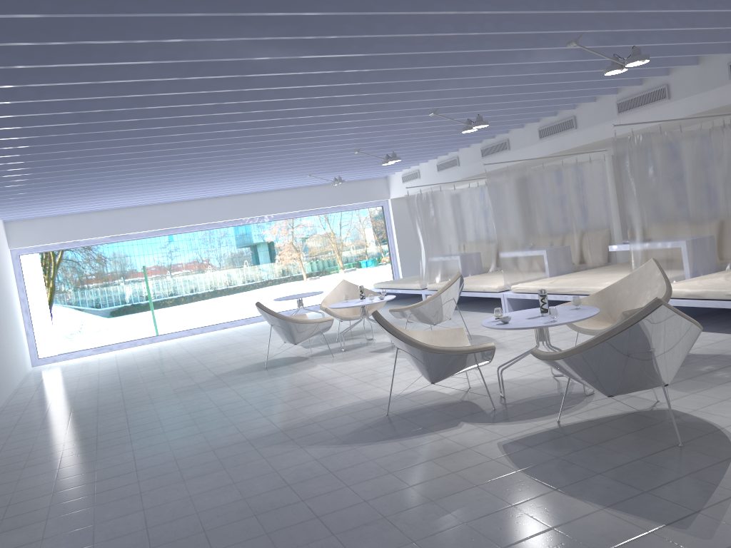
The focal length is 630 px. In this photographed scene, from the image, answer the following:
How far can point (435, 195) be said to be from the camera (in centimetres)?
1027

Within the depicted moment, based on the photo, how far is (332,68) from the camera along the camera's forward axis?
4387 mm

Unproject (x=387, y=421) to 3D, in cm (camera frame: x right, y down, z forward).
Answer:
(16, 102, 439)

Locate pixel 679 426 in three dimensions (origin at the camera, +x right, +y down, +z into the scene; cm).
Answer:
(171, 83, 345)

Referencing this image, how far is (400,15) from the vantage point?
381 cm

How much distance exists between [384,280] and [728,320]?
9.51m

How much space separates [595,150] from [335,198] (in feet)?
17.4

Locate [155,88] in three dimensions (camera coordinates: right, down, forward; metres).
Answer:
(-1.42, -1.25, 4.27)

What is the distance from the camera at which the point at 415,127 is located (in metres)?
7.38

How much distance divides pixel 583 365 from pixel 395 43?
7.79 ft

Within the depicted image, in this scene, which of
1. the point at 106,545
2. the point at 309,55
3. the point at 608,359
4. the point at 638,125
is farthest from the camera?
the point at 638,125

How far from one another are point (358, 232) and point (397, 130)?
7095 millimetres

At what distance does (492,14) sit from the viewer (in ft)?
13.3

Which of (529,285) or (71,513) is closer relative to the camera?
(71,513)

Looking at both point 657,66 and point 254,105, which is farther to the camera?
point 657,66

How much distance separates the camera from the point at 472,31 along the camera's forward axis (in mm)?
4006

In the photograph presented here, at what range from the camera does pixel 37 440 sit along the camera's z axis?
5417mm

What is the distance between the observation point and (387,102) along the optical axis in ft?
18.7

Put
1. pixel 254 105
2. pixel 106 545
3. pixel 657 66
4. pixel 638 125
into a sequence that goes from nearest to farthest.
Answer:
pixel 106 545 → pixel 254 105 → pixel 657 66 → pixel 638 125

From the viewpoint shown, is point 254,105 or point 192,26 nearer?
point 192,26

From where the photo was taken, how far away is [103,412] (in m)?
6.16

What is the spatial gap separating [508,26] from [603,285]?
136 inches

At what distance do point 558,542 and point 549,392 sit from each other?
2103 mm
